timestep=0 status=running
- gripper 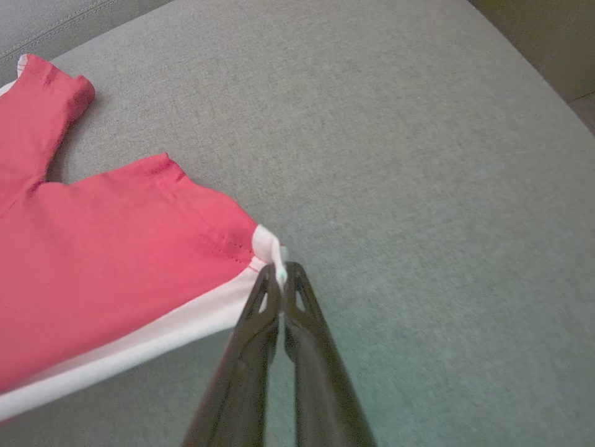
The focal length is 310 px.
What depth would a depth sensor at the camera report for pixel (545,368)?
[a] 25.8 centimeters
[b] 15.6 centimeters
b
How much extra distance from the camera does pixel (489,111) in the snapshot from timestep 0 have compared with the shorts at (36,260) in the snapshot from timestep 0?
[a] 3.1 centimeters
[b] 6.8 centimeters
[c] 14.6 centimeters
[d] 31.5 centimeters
a
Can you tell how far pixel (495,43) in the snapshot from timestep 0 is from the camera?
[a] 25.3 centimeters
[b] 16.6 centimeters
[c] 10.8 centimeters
a
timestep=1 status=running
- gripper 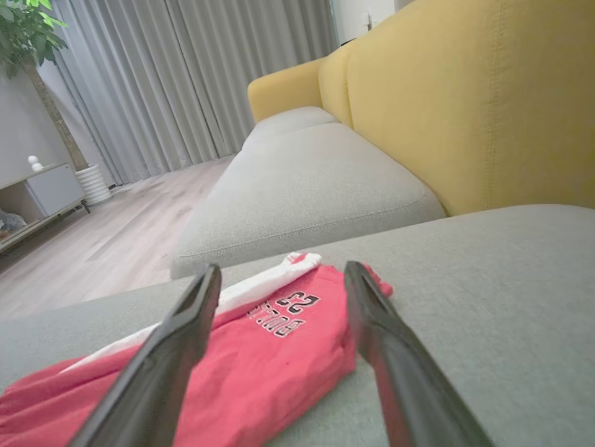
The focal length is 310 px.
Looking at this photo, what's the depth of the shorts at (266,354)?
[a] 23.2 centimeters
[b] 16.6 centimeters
a
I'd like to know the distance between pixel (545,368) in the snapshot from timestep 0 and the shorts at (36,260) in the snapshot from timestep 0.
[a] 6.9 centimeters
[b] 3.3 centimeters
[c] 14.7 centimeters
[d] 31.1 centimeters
d
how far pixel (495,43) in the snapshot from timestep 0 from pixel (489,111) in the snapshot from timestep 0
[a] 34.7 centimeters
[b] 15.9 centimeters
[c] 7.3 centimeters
c
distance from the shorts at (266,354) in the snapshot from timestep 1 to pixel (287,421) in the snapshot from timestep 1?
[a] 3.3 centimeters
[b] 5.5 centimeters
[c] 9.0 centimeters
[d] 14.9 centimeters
b
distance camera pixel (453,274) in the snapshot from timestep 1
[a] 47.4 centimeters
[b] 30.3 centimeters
b
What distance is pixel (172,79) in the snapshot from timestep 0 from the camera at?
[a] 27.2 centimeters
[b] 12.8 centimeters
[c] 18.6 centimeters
a
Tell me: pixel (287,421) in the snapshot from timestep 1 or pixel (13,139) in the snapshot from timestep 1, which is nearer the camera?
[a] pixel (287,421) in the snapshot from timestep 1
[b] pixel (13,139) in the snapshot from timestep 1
a
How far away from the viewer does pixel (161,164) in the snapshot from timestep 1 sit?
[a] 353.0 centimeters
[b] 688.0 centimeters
a
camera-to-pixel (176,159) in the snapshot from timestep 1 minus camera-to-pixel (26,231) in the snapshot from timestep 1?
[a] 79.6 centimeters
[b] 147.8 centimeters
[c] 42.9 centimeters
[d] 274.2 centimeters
b
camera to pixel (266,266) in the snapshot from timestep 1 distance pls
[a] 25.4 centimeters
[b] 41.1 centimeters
b
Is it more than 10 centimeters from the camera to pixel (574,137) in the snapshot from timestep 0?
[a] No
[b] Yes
b
